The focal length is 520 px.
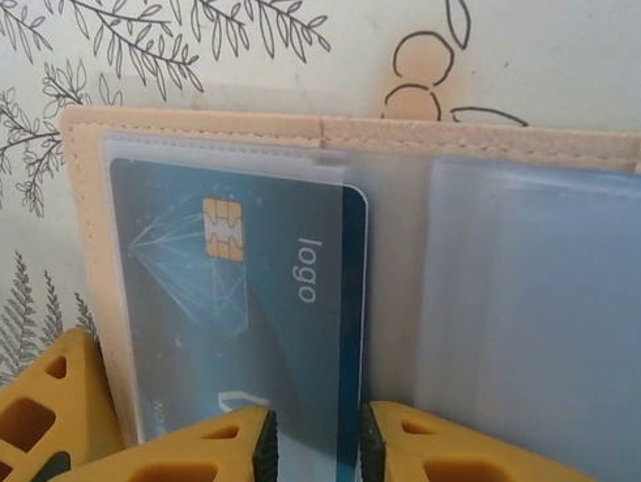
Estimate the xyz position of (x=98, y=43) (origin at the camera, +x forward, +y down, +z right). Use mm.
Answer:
(107, -41, -47)

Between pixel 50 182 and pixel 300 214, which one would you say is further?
pixel 50 182

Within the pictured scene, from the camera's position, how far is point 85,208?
0.114 m

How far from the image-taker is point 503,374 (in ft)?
0.266

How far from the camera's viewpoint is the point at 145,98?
105 mm

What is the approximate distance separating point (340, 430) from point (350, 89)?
62 mm

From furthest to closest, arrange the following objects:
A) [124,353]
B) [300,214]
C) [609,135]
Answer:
[124,353], [300,214], [609,135]

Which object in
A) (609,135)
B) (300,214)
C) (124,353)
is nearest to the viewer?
(609,135)

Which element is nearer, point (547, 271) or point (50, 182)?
point (547, 271)

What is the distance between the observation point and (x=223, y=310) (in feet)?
0.334

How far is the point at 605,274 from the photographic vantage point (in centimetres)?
7.0

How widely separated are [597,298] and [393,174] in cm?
3.4

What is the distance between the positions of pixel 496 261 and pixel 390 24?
0.039 m

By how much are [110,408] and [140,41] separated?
0.086m

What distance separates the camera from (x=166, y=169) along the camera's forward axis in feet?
0.324

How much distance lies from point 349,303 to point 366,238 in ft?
0.041

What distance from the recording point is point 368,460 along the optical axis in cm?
8.5

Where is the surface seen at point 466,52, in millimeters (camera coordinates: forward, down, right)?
(72, -27, 21)

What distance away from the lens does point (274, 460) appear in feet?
0.294

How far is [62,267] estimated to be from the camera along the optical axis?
0.442 feet

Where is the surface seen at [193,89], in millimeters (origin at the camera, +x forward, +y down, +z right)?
(98, -29, -24)

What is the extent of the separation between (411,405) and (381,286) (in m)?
0.023
